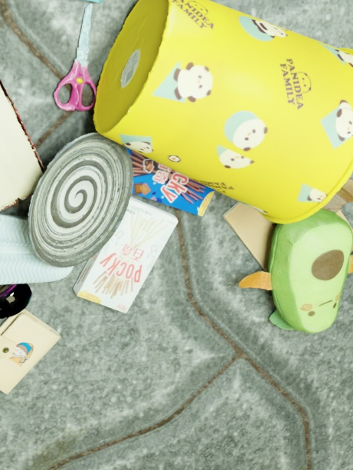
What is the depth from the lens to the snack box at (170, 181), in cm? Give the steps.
Edges: (130, 155), (214, 193)
Actual size across the line of sight ~ 12.4 cm
Apparent size = sqrt((214 - 130)**2 + (193 - 155)**2) = 92 px
Focal length ~ 700 px
Distance from the camera = focal length * actual size / apparent size = 700 * 12.4 / 92 = 94.3 cm
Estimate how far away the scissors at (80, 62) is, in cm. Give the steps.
Edges: (88, 2), (88, 111)
Actual size across the line of sight ~ 13.4 cm
Apparent size = 111 - 2 = 109 px
Distance from the camera = focal length * actual size / apparent size = 700 * 13.4 / 109 = 86.1 cm
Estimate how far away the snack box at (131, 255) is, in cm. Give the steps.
Edges: (152, 205), (96, 303)
Actual size across the line of sight ~ 15.8 cm
Apparent size = sqrt((152 - 96)**2 + (303 - 205)**2) = 113 px
Distance from the camera = focal length * actual size / apparent size = 700 * 15.8 / 113 = 97.9 cm
